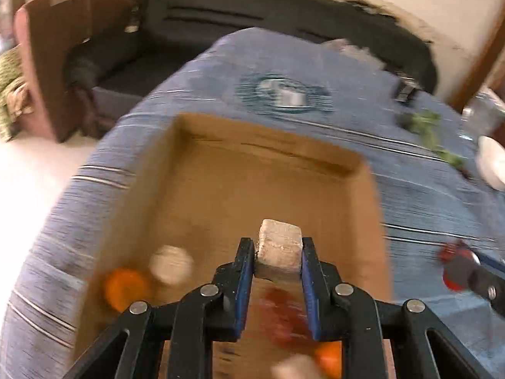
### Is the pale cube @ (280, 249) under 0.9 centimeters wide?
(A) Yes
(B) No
B

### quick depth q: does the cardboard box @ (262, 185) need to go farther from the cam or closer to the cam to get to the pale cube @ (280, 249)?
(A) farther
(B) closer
B

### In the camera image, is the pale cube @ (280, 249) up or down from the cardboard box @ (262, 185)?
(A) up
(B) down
B

